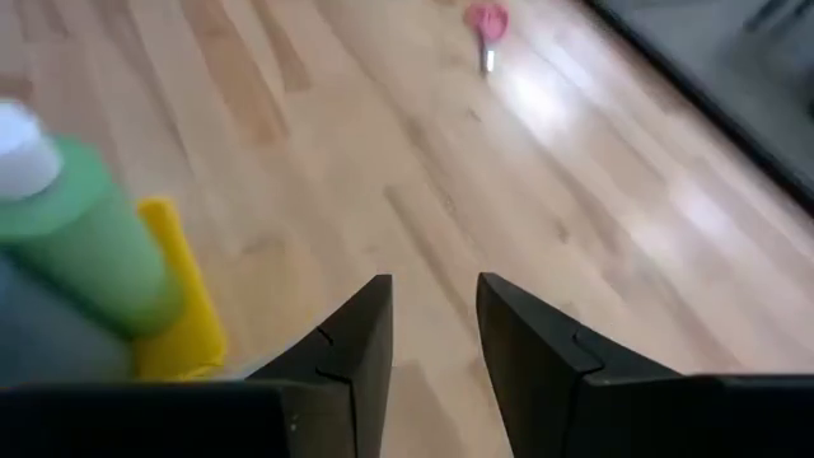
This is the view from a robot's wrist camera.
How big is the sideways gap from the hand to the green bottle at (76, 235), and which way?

My estimate is 13.8 cm to the left.

